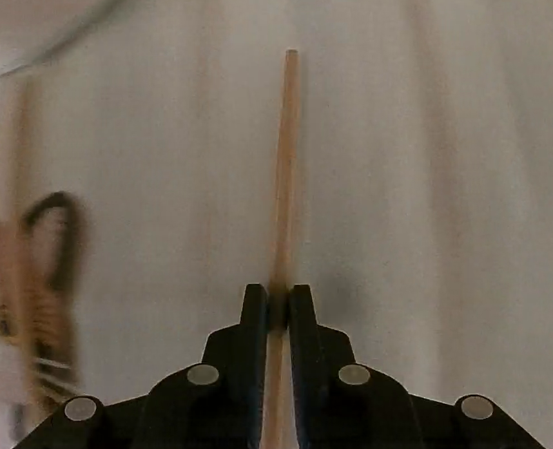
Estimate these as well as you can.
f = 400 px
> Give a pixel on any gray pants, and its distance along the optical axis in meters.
I'd need a view that shows the gray pants, and this one doesn't.
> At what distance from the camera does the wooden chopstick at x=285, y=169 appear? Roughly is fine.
Approximately 0.16 m
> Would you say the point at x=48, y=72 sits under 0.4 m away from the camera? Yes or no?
Yes
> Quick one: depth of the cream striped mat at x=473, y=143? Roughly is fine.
Approximately 0.17 m
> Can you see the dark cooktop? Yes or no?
No
